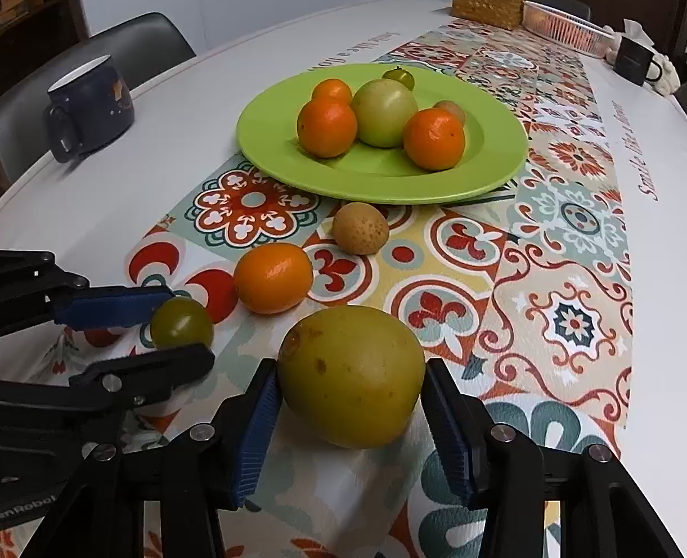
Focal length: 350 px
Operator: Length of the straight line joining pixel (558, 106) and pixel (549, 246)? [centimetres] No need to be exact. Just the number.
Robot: 25
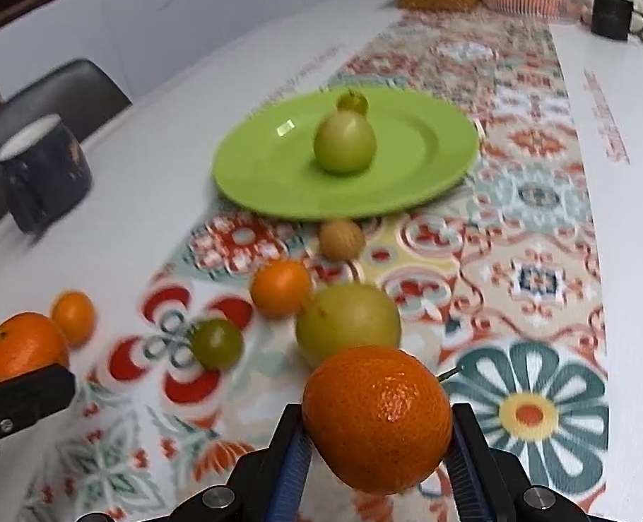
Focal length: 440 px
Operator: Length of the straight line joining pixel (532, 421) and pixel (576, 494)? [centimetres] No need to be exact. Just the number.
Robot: 4
